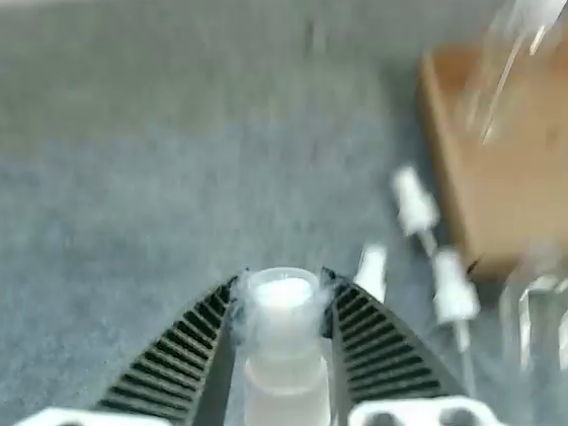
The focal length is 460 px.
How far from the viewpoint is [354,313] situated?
4.37 inches

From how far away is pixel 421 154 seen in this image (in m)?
0.35

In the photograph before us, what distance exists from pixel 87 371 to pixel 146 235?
0.346ft

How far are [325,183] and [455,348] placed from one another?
14.6 centimetres

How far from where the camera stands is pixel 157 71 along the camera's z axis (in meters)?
0.42

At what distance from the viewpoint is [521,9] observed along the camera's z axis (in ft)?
0.81

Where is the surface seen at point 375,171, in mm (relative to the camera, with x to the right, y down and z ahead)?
(70, -32, 352)

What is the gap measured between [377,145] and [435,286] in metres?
0.12

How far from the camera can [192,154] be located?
378 mm

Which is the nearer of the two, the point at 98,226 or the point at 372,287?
the point at 372,287

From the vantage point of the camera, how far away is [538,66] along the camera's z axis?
1.139ft

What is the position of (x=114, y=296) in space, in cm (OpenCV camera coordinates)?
(-12.6, 6.2, 33.6)

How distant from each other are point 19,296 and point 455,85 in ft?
1.22

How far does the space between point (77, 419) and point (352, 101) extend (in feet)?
1.12

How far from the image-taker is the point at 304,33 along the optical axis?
411 mm

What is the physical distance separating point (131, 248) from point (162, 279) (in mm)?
38

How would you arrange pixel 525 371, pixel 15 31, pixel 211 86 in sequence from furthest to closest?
pixel 15 31, pixel 211 86, pixel 525 371

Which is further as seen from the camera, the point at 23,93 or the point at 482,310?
the point at 23,93

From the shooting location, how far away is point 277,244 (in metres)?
0.34

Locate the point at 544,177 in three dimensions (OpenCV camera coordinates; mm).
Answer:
(185, -25, 332)

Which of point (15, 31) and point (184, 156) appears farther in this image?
point (15, 31)

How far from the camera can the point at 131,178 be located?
376 millimetres

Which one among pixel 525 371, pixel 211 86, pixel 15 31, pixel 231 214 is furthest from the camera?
pixel 15 31
